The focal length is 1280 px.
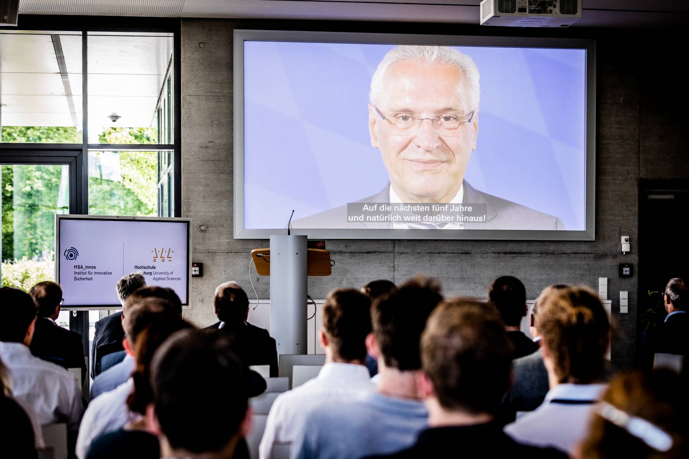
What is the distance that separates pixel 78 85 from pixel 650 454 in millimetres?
12737

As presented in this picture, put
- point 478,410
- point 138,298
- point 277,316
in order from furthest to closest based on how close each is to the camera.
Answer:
point 277,316 > point 138,298 > point 478,410

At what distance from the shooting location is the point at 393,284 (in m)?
7.40

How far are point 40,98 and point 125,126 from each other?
116 centimetres

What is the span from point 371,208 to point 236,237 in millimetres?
1512

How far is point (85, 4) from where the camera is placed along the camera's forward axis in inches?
513

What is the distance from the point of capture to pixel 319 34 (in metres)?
13.8

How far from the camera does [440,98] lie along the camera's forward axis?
14078 millimetres

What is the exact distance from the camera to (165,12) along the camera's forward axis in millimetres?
13492

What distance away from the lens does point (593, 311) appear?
382 cm

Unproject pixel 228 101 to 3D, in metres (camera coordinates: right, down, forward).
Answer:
(-1.26, -1.38, 13.84)

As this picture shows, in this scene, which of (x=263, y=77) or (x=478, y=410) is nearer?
(x=478, y=410)

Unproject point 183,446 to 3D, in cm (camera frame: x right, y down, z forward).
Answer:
(-31, 42, 250)

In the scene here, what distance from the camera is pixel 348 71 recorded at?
1392cm

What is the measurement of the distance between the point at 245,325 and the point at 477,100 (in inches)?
248

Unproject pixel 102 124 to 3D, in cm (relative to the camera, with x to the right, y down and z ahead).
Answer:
(-263, -114, 1388)

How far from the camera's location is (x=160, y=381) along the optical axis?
2.55 m

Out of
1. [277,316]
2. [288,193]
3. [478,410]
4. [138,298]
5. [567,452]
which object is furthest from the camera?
[288,193]

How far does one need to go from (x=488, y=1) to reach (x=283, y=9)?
115 inches

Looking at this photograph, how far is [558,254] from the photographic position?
1449 centimetres

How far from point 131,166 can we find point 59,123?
2.96 feet

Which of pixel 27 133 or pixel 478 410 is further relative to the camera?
pixel 27 133
